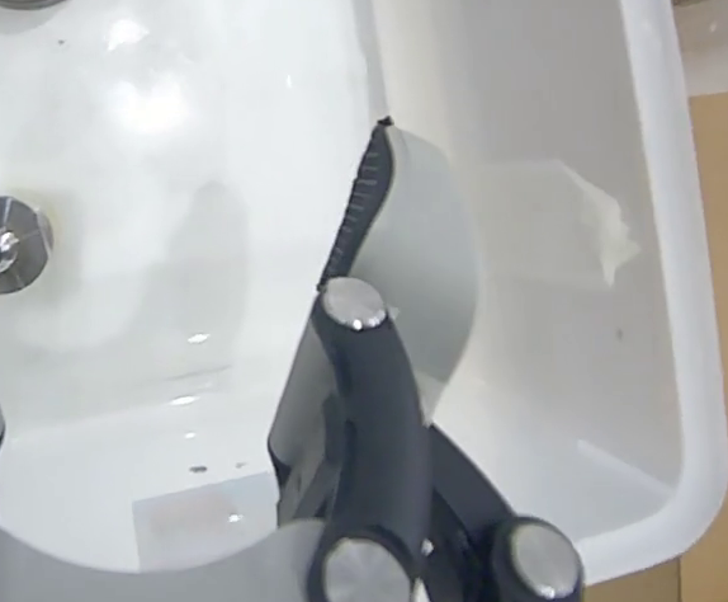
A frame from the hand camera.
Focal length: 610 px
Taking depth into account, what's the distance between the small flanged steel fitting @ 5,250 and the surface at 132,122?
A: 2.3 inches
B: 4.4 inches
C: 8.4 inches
A

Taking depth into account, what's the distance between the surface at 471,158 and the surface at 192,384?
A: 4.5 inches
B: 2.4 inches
A

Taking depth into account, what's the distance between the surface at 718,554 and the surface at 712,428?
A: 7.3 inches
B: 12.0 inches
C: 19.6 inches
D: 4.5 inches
A

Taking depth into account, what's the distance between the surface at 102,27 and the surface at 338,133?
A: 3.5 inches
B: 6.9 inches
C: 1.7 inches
A

